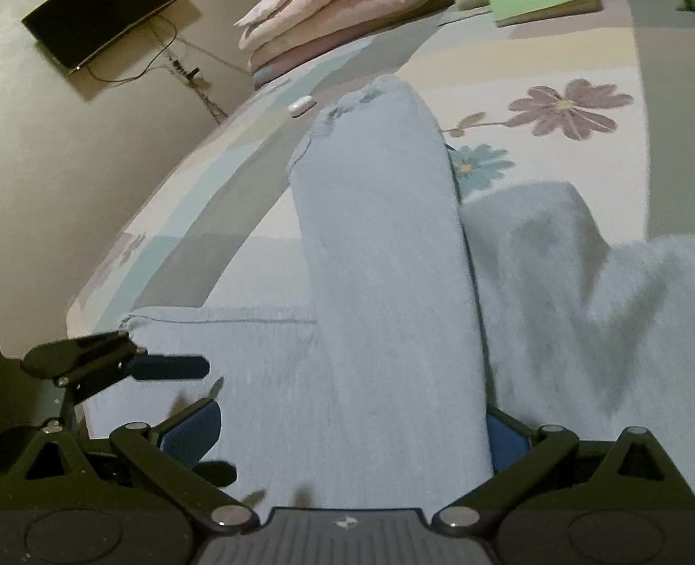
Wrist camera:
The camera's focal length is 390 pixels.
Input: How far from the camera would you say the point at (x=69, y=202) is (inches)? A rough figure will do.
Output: The point at (x=69, y=202) sits about 51 inches away.
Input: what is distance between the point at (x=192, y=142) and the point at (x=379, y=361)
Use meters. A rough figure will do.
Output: The distance is about 1.80 meters.
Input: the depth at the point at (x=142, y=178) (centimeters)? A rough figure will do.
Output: About 151 centimeters from the camera.
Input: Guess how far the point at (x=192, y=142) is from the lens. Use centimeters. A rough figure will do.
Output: Somewhere near 166 centimeters.
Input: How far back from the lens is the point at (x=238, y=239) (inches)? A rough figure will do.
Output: 16 inches, roughly.
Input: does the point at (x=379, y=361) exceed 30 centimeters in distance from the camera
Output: Nope
